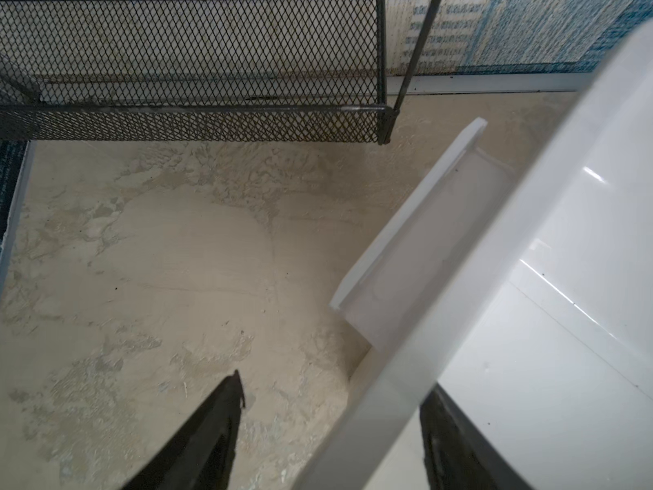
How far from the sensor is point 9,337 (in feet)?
0.84

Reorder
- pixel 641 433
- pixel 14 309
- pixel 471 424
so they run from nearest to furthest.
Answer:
pixel 471 424, pixel 641 433, pixel 14 309

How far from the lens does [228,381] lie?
0.285 feet

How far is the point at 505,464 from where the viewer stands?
61 millimetres

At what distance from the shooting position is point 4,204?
0.29 m

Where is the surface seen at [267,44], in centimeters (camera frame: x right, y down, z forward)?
(-5.6, -17.8, 25.6)

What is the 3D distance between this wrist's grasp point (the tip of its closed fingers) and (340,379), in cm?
15.4

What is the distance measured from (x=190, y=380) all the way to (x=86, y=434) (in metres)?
0.10

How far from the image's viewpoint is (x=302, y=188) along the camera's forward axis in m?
0.27

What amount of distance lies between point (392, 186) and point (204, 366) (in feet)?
0.76

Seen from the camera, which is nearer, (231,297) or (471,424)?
(471,424)

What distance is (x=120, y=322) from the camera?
255mm

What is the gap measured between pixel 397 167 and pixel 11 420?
1.326 ft

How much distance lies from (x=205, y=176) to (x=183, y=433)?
0.818 feet

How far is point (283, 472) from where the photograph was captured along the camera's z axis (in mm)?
228

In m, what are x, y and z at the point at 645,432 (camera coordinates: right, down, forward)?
(0.251, 0.137, 0.216)

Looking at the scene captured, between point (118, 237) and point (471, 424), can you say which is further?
point (118, 237)

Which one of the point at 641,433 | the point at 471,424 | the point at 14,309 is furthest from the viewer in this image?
the point at 14,309

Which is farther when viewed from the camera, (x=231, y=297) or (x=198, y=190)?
(x=198, y=190)

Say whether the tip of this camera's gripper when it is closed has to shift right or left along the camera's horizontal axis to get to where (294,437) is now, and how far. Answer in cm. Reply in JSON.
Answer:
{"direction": "left", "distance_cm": 2.7}

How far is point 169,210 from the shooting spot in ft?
0.89

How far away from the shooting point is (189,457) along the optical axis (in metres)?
0.06

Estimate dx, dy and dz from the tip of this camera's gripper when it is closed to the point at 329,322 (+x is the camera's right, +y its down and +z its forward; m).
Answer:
(0.002, 0.016, 0.151)

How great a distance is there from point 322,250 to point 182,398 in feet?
0.55

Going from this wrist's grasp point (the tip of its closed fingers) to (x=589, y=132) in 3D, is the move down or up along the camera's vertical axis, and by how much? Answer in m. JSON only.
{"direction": "up", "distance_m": 0.081}

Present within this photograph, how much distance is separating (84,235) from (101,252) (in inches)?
0.99

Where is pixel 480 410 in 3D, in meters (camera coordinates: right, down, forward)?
(0.124, 0.124, 0.223)
